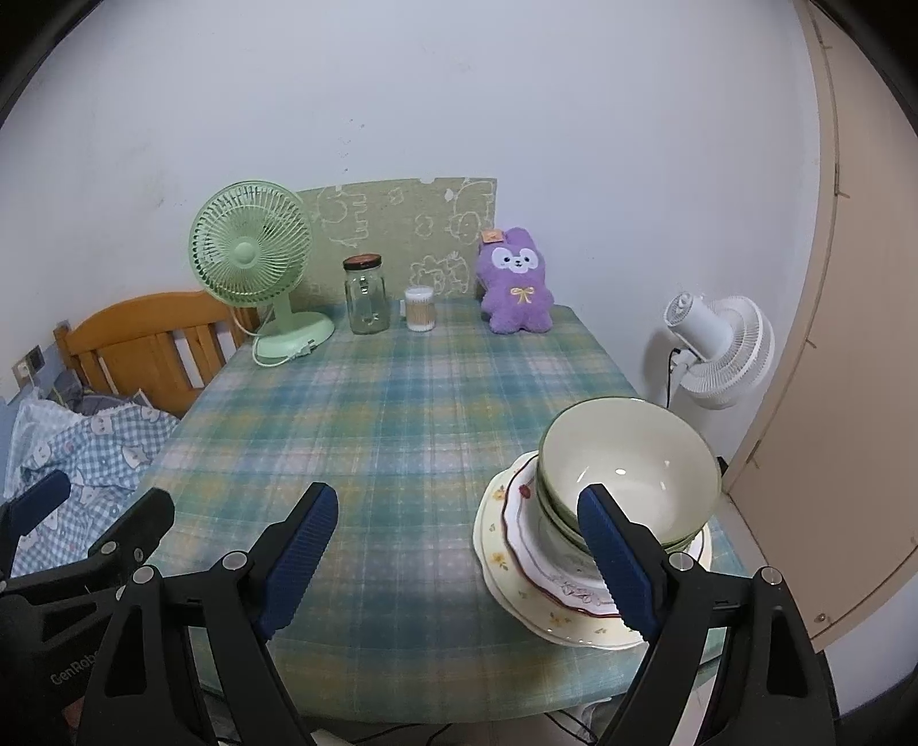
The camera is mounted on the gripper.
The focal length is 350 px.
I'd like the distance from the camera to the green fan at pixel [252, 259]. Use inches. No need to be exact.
17 in
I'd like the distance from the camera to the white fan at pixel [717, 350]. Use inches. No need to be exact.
25 in
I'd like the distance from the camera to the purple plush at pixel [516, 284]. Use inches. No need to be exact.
24 in
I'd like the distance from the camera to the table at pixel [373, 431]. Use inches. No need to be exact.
17 in
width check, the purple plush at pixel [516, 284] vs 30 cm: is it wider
nope
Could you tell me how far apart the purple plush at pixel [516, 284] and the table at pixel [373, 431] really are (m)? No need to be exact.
0.37 m
